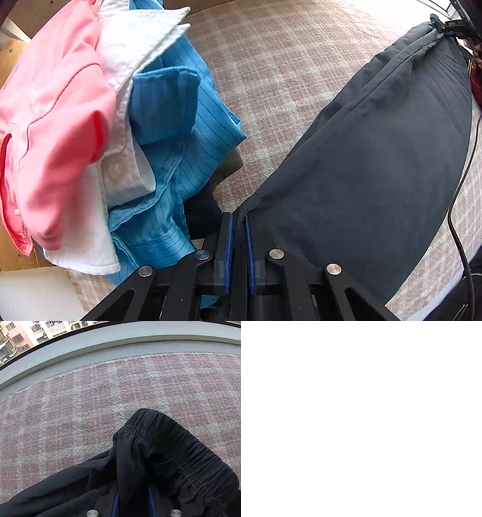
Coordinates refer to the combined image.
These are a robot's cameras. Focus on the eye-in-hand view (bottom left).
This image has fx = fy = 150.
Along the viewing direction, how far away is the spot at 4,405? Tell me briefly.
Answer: The spot at 4,405 has a depth from the camera of 10.9 in.
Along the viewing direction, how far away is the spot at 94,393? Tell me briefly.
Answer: The spot at 94,393 has a depth from the camera of 9.4 in.
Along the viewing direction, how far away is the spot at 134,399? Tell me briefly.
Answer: The spot at 134,399 has a depth from the camera of 8.8 in.
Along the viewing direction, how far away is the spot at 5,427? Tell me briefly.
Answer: The spot at 5,427 has a depth from the camera of 9.8 in.
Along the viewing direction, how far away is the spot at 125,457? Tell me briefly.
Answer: The spot at 125,457 has a depth from the camera of 4.0 in.
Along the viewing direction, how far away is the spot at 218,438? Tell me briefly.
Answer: The spot at 218,438 has a depth from the camera of 7.0 in.
